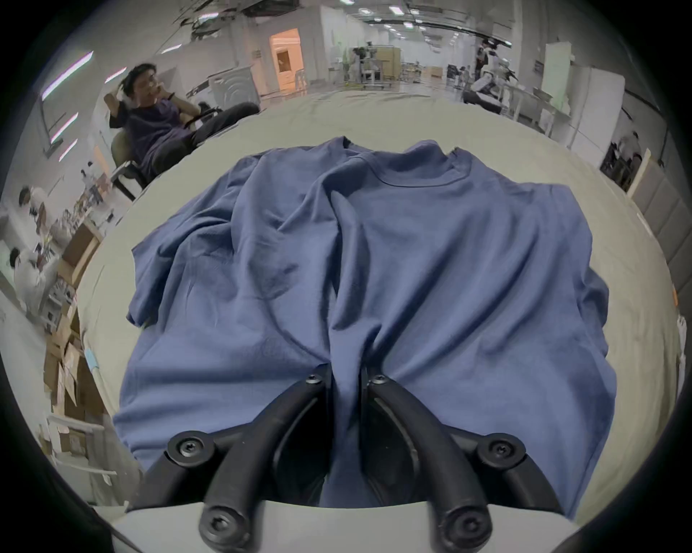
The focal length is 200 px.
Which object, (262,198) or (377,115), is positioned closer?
(262,198)

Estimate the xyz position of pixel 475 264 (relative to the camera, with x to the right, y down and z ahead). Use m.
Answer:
(0.097, -0.009, 0.135)

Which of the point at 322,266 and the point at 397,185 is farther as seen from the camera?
the point at 397,185

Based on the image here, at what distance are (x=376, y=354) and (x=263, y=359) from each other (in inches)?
2.61

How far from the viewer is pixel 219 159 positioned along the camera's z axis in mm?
314

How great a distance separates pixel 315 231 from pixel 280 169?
0.11 meters

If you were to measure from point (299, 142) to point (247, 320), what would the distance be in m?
0.31

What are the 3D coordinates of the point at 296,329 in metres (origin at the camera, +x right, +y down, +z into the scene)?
(-0.031, 0.032, 0.121)

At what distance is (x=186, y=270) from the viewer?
0.498ft

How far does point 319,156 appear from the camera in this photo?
0.21m

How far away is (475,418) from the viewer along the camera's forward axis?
0.277ft

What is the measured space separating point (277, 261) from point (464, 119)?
0.58m

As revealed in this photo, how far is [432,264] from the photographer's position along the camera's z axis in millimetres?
133

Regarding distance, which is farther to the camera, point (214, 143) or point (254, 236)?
point (214, 143)

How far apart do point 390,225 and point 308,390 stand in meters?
0.13

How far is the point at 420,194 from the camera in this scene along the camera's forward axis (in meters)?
0.18

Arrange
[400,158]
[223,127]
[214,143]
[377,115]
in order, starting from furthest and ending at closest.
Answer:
[223,127], [214,143], [377,115], [400,158]

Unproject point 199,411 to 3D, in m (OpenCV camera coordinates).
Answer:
(-0.102, 0.094, 0.098)

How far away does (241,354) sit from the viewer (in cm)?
10.8

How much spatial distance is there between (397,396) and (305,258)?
0.360 feet

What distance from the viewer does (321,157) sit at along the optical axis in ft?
0.69

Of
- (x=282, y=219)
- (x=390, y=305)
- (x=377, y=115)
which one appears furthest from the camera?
(x=377, y=115)

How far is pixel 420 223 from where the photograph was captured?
15.7 centimetres
